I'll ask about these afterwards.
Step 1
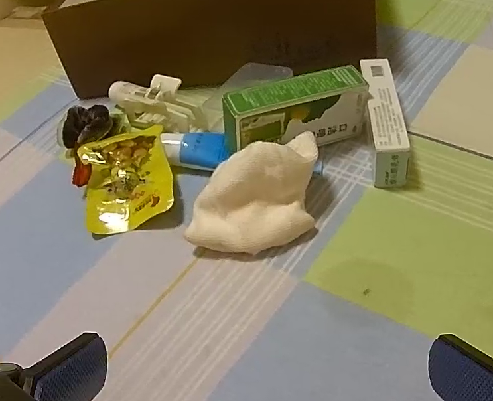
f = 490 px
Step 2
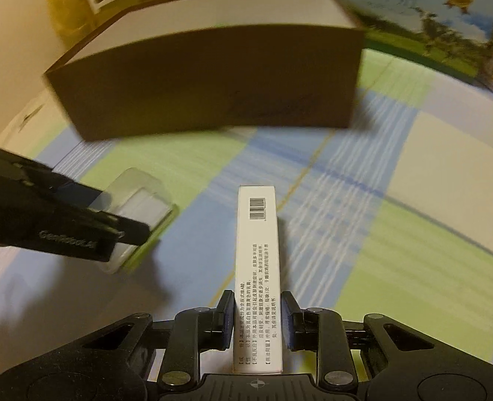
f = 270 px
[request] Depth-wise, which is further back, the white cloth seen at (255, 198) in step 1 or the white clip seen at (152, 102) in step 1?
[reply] white clip
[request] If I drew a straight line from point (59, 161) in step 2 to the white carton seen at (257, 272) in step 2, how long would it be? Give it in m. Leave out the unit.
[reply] 0.328
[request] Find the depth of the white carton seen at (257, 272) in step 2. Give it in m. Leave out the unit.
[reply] 0.138
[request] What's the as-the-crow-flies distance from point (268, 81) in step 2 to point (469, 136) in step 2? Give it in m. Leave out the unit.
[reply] 0.269
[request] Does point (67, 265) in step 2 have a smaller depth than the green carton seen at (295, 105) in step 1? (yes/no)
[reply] Yes.
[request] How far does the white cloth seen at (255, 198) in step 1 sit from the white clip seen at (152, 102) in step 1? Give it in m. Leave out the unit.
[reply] 0.157
